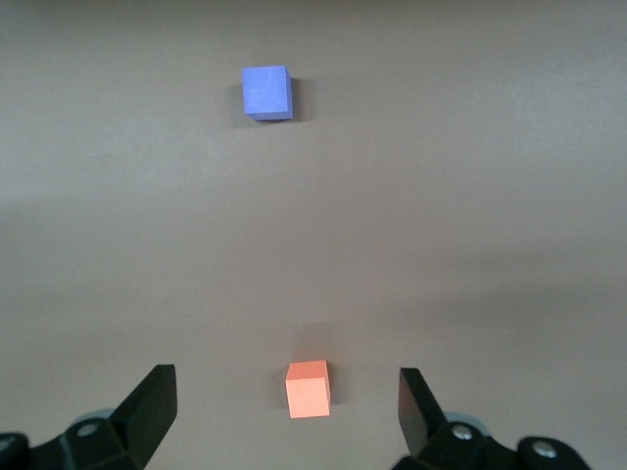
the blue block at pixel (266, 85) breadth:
65 millimetres
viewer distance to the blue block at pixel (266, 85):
509 millimetres
